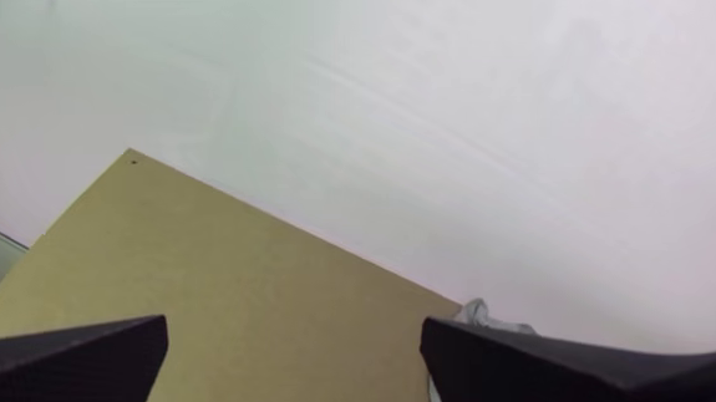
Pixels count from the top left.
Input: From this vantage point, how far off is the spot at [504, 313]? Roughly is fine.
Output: About 28 in.
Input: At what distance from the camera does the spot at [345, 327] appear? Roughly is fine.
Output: About 21 in.
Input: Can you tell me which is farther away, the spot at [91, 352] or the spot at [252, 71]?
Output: The spot at [252, 71].
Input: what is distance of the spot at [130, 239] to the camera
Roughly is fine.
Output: About 18 in.
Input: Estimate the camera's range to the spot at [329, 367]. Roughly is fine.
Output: About 18 in.
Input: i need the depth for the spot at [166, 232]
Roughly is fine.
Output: About 19 in.
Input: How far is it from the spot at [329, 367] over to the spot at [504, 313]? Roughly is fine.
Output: About 15 in.
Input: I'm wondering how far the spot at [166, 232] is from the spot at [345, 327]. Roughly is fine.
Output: About 10 in.
